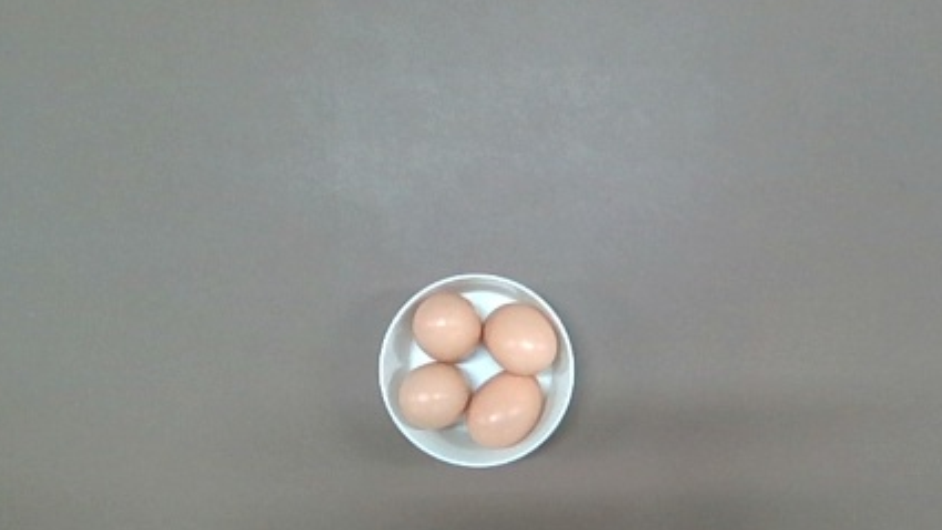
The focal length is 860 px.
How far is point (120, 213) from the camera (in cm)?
55.5
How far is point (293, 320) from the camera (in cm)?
56.5
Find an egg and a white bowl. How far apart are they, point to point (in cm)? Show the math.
Egg: pixel (519, 335), depth: about 51.8 cm
White bowl: pixel (490, 291), depth: about 54.5 cm
Difference across the image: about 3.4 cm
Depth difference = 54.5 - 51.8 = 2.7 cm
Total distance = sqrt(difference across the image^2 + depth difference^2) = sqrt(3.4^2 + 2.7^2) = 4.3 cm
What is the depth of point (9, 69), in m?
0.54
